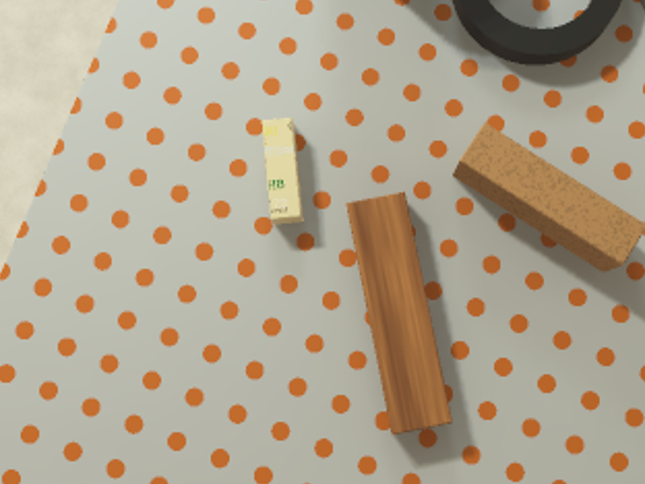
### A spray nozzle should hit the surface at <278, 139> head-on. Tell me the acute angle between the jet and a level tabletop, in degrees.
90

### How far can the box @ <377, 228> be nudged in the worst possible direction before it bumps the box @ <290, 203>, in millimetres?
28

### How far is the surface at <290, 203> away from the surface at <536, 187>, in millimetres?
149

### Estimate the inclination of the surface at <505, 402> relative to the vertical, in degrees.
90

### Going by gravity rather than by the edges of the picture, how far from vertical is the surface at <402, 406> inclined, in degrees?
90

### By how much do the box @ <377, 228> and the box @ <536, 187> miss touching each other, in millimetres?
34

